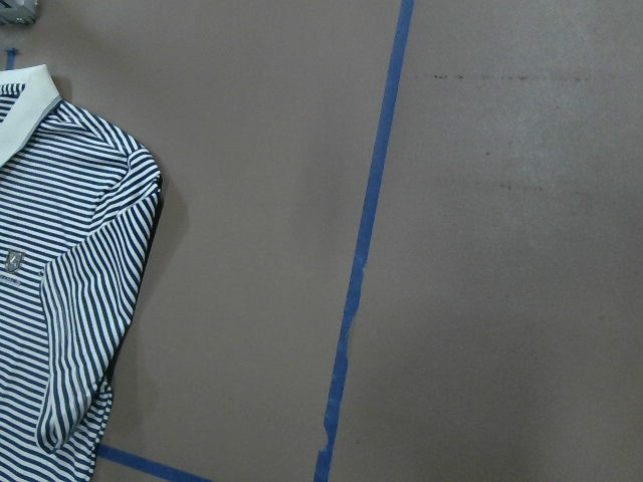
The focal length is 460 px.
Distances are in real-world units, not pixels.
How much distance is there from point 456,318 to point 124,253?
10.37 inches

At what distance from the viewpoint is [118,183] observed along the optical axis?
1.332ft

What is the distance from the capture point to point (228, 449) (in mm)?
334

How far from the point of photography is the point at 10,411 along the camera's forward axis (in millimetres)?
389

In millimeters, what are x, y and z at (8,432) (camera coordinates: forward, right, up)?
(383, -261, -160)

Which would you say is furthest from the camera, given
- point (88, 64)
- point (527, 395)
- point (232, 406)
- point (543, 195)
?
point (88, 64)

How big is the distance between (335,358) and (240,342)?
0.074m

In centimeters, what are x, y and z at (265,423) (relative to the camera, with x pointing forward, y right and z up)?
(33.0, -4.1, -13.1)

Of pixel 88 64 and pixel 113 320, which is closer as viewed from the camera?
pixel 113 320

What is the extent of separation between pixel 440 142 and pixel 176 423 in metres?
0.286

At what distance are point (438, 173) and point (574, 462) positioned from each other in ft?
0.657

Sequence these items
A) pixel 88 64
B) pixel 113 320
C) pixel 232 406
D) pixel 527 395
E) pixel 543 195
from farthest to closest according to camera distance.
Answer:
1. pixel 88 64
2. pixel 113 320
3. pixel 232 406
4. pixel 543 195
5. pixel 527 395

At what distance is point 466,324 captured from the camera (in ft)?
1.006

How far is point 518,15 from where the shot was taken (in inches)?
13.26

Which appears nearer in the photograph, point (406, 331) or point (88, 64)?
point (406, 331)

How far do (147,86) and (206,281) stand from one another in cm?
19.2

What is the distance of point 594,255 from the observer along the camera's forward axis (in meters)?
0.294

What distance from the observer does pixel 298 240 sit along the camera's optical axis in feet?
1.152

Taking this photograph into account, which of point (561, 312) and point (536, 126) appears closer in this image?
point (561, 312)

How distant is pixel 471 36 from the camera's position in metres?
0.344

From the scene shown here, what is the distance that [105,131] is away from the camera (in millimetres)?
419

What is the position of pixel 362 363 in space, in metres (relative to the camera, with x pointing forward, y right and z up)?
(0.320, 0.027, -0.085)

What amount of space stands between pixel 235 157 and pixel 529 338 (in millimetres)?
256
